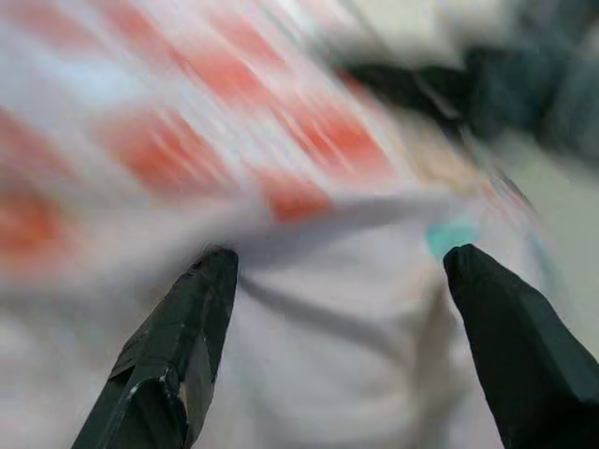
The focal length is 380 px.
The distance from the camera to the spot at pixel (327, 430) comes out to 9.6cm.
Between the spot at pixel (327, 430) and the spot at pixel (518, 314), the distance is 5.5cm.
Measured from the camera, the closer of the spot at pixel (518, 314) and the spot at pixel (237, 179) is the spot at pixel (518, 314).
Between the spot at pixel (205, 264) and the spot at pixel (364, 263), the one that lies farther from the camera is the spot at pixel (364, 263).
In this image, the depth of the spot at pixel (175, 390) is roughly 6.4cm.
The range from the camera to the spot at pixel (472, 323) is 9.1cm.
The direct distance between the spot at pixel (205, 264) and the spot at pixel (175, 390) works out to 3.0cm.
